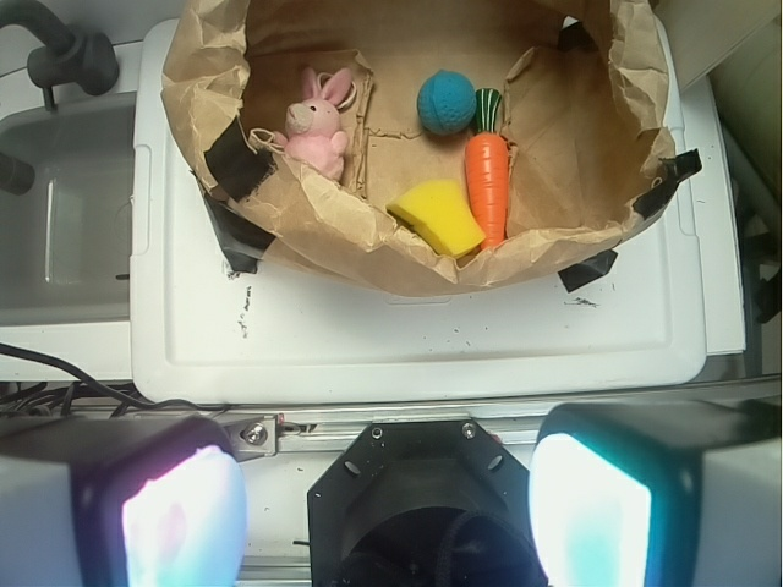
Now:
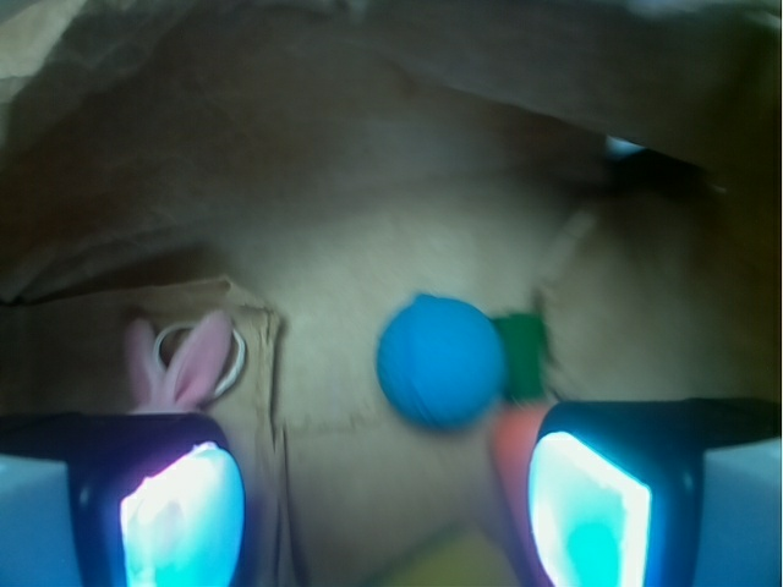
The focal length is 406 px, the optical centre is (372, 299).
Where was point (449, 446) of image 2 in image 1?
[445, 155]
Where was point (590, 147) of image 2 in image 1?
[548, 21]
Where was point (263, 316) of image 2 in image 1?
[367, 76]
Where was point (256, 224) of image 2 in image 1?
[369, 35]
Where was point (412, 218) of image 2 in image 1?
[448, 45]
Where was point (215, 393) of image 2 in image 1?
[341, 105]
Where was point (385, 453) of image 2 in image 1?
[414, 152]
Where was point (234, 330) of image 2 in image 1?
[352, 81]
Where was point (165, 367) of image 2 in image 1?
[321, 87]
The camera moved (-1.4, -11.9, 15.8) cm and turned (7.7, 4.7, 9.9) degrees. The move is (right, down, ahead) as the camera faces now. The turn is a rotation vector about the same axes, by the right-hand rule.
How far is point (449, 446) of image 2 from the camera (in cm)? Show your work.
Same point in image 1: (445, 155)
Lens distortion: small
With the camera's turn undone = (445, 155) rotated by (-7.7, -4.7, -9.9) degrees = (389, 208)
Disparity in y = 208 - 446 = -238 px
Pixels from centre = 208 - 299 = -91 px
Depth = (focal length * move down - pixels from centre * move ahead) / disparity = (406 * (-11.9) - (-91) * 15.8) / (-238) = (-4831.4 - (-1437.8)) / (-238) = -3393.6 / (-238) = 14.3 cm
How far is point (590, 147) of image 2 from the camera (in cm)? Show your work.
Same point in image 1: (548, 21)
Lens distortion: too large to triangulate
Estimated depth ~ 15.0 cm
